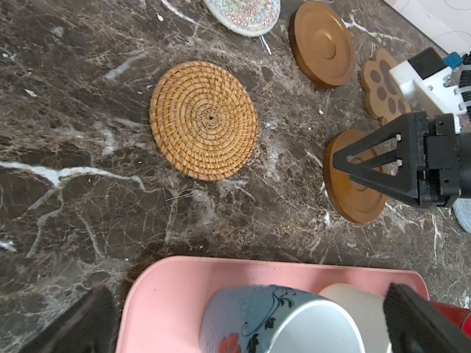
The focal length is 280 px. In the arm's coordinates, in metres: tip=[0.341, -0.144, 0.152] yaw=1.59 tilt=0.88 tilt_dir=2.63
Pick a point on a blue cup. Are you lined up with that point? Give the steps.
Blue cup: at (259, 334)
Where the gripper would land if lowered straight down: (152, 263)
Offset right in the image ≈ 0.036 m
Offset up in the image ≈ -0.027 m
Image right, in the arm's axes = (cos(yaw), sin(yaw)) = (cos(1.59), sin(1.59)) = (-0.019, 1.000)
Image up, in the arm's axes = (-sin(yaw), cos(yaw)) = (-1.000, -0.019)
Move = offset right × image right + offset up × image up = 0.036 × (-0.019, 1.000) + (-0.027) × (-1.000, -0.019) = (0.026, 0.037) m
Goal = tip + move = (0.341, -0.144) + (0.026, 0.037) = (0.367, -0.107) m
Distance to move = √(0.026² + 0.037²) = 0.045 m
Lined up (within 0.02 m)? 0.045 ≥ 0.02, so no
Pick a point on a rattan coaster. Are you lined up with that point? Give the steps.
Rattan coaster: at (202, 111)
Where the gripper would land if lowered straight down: (152, 263)
Offset right in the image ≈ 0.034 m
Offset up in the image ≈ 0.120 m
Image right, in the arm's axes = (cos(yaw), sin(yaw)) = (cos(1.59), sin(1.59)) = (-0.019, 1.000)
Image up, in the arm's axes = (-sin(yaw), cos(yaw)) = (-1.000, -0.019)
Move = offset right × image right + offset up × image up = 0.034 × (-0.019, 1.000) + 0.120 × (-1.000, -0.019) = (-0.121, 0.032) m
Goal = tip + move = (0.341, -0.144) + (-0.121, 0.032) = (0.220, -0.112) m
Distance to move = √((-0.121)² + 0.032²) = 0.125 m
Lined up (within 0.02 m)? 0.125 ≥ 0.02, so no
